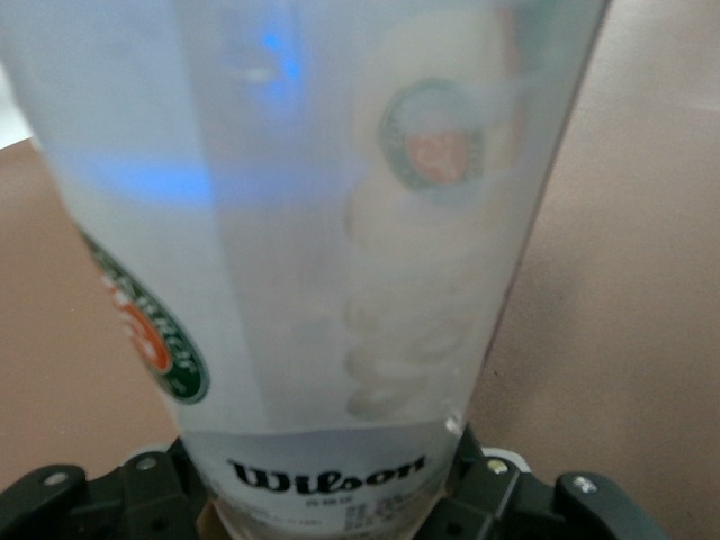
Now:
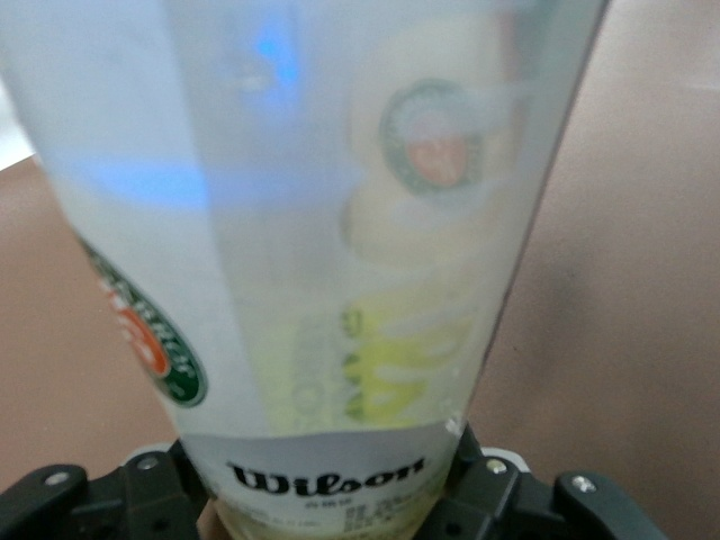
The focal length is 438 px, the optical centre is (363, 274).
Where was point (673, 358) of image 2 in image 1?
[657, 391]
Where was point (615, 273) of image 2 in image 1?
[605, 298]
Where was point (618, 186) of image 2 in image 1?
[613, 206]
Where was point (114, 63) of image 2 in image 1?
moved
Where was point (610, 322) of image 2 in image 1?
[595, 349]
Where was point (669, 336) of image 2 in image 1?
[655, 368]
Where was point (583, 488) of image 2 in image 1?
on the gripper
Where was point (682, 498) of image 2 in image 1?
out of view
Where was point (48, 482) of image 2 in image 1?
on the gripper
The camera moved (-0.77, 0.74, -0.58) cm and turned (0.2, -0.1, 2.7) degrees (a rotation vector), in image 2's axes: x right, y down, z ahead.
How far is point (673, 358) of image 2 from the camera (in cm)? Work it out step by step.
Same point in image 1: (657, 391)
Lens distortion: small
With the camera's turn undone = (657, 391) rotated by (-0.2, 0.1, -2.7) degrees = (664, 379)
Shift in y = 379 - 358 = 21 px
Pixels from centre = 379 - 274 = 105 px
Depth = (focal length × move down - pixels from centre × move ahead) / shift = (438 × 0.74 - 105 × (-0.58)) / 21 = (324.12 - (-60.9)) / 21 = 385.02 / 21 = 18.3 cm
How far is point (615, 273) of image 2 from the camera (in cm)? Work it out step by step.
Same point in image 1: (605, 298)
Lens distortion: small
With the camera's turn undone = (605, 298) rotated by (-0.2, 0.1, -2.7) degrees = (607, 288)
Shift in y = 288 - 273 = 15 px
Pixels from centre = 288 - 274 = 14 px
Depth = (focal length × move down - pixels from centre × move ahead) / shift = (438 × 0.74 - 14 × (-0.58)) / 15 = (324.12 - (-8.12)) / 15 = 332.24 / 15 = 22.1 cm
